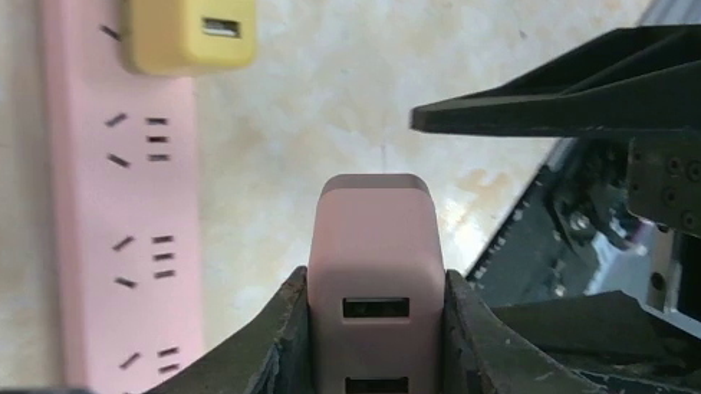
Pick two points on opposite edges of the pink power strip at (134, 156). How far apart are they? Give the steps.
True size ≈ 4.7 cm
Edges: (54, 162), (195, 152)
Size in pixels = sqrt((195 - 54)^2 + (162 - 152)^2) = 141 px
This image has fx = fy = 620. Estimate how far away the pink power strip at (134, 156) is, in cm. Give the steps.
Distance from the camera = focal length * true size / size in pixels = 620 * 4.7 / 141 = 20.7 cm
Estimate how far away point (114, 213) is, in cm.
20.8
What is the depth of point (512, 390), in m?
0.078
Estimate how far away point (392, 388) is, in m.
0.125
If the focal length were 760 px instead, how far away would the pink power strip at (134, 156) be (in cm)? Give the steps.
Distance from the camera = focal length * true size / size in pixels = 760 * 4.7 / 141 = 25.3 cm
